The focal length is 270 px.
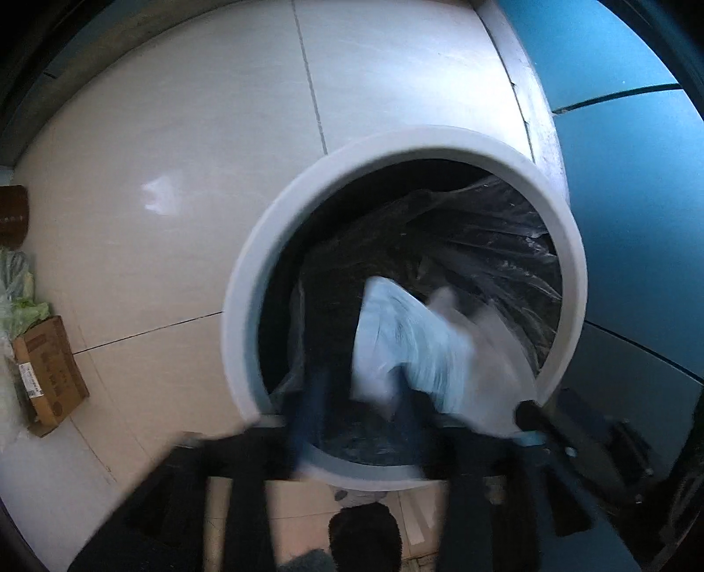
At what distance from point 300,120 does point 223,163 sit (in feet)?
0.436

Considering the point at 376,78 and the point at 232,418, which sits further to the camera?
the point at 232,418

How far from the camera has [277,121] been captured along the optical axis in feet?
1.070

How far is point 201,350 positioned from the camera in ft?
1.264

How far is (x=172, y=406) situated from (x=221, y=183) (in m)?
0.413

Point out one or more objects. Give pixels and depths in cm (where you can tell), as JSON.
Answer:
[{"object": "round white trash bin", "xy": [250, 308]}, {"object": "pale tiled floor", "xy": [153, 154], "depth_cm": 29.9}, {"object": "white printed pouch", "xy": [409, 342]}, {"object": "small cardboard box", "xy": [49, 373]}]

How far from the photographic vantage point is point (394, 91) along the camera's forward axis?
33.6 cm

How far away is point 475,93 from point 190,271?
1.922ft

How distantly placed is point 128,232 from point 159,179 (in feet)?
0.344

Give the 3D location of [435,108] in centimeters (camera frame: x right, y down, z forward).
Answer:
(14.0, -32.3, 35.1)

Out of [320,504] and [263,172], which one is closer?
[263,172]

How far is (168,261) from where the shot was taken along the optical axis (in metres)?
0.346

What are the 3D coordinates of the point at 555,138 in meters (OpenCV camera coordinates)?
(0.345, -0.273, 0.292)

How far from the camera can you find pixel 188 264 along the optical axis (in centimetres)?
35.3

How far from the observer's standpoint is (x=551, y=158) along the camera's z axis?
1.055 feet

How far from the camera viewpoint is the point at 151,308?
0.356 m

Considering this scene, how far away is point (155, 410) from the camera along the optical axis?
1.287 feet
